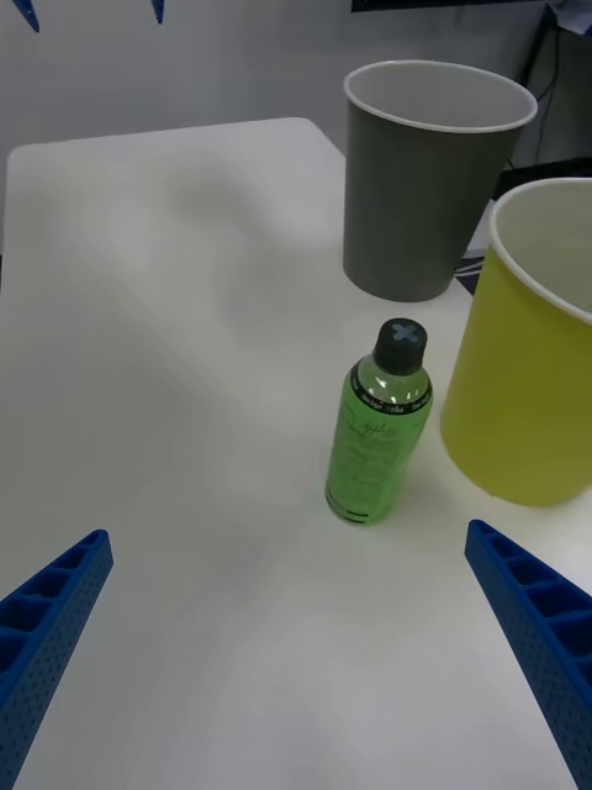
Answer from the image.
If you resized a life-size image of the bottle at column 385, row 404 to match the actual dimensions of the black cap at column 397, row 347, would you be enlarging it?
No.
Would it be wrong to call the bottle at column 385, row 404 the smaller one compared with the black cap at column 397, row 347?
Yes.
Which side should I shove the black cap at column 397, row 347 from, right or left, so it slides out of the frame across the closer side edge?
Left.
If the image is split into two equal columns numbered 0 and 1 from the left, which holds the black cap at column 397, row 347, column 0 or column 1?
Column 1.
